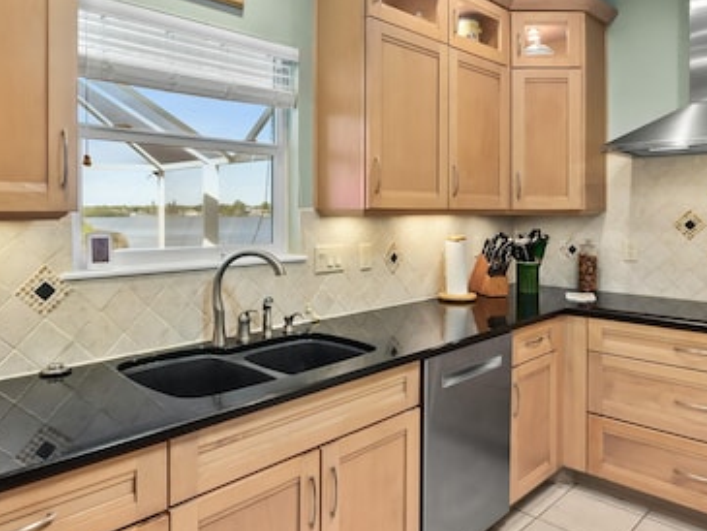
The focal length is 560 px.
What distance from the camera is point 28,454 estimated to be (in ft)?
3.83

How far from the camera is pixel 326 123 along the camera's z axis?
2285 millimetres

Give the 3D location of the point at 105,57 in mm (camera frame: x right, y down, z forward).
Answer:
(-777, -661, 1743)

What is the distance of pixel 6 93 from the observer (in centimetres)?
129

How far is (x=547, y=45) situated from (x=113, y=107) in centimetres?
226

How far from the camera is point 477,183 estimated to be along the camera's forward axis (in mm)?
2694

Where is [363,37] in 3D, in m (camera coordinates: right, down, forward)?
(0.04, -0.90, 2.11)

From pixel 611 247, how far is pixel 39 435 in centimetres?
284

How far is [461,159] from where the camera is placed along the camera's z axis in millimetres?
2607

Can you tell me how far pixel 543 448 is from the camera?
103 inches

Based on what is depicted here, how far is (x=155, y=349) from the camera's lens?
1933mm

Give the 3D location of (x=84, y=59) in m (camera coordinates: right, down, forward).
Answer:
(-0.82, -0.64, 1.70)

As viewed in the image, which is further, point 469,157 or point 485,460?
point 469,157

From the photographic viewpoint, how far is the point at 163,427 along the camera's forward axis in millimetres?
1288

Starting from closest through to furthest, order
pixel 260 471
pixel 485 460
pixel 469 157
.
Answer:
pixel 260 471 < pixel 485 460 < pixel 469 157

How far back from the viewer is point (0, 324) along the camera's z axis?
1628 mm

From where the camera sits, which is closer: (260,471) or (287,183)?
(260,471)

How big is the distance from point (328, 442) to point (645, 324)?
1587 mm

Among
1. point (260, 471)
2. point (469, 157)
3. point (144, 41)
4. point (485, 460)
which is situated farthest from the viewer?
point (469, 157)

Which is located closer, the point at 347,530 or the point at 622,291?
the point at 347,530

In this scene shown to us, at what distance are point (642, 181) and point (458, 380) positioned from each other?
1.71 meters

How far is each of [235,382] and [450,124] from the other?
4.80ft

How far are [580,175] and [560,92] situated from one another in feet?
1.50
